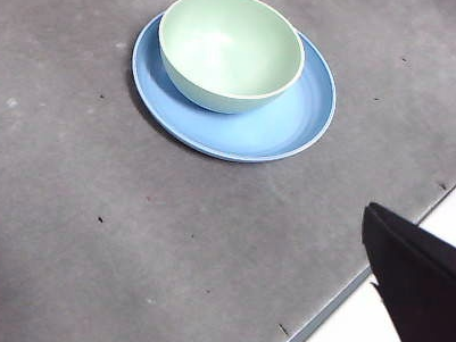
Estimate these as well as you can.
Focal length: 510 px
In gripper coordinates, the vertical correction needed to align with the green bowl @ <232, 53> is 7.6 centimetres down.
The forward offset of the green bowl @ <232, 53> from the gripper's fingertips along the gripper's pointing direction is 41.8 centimetres.
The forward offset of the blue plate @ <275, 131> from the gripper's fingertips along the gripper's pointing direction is 33.8 centimetres.
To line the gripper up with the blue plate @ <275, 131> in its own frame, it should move 9.4 centimetres right and 12.9 centimetres down.
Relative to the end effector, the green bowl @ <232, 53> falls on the right.
